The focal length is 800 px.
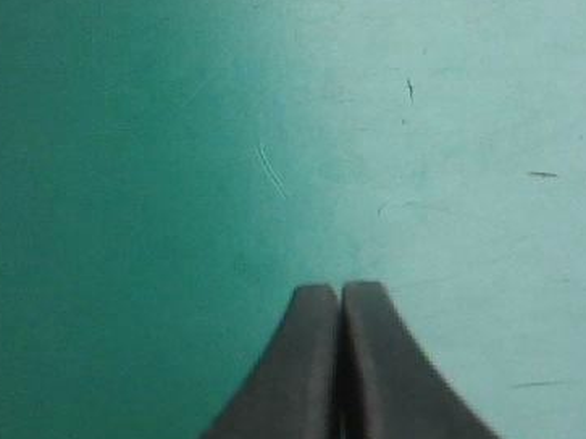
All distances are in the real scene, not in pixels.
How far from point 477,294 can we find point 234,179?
84 mm

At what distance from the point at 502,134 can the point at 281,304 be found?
89 millimetres

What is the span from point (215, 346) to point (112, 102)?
9.2 centimetres

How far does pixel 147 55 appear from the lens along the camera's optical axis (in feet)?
0.918

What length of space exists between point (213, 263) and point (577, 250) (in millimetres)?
111

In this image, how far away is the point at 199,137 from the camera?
0.874ft

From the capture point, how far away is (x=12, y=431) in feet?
0.790

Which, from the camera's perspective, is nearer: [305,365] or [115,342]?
[305,365]

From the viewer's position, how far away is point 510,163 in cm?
25.1

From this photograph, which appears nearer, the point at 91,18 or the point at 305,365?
the point at 305,365

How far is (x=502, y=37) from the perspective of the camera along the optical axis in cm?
26.7

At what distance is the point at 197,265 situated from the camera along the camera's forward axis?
252mm

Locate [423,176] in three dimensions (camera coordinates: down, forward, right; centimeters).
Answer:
(-1.4, 25.3, 4.2)

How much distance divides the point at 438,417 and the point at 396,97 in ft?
0.631

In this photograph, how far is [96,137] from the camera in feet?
0.888

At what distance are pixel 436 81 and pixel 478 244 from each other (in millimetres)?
58

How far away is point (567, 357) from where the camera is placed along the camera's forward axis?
0.755ft

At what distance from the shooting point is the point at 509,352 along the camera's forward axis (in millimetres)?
233

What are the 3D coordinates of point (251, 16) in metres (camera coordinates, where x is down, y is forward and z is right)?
(-0.073, 0.281, -0.015)

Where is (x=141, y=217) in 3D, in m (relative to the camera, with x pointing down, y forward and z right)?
(-0.001, 0.259, -0.048)

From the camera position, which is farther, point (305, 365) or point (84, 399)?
point (84, 399)
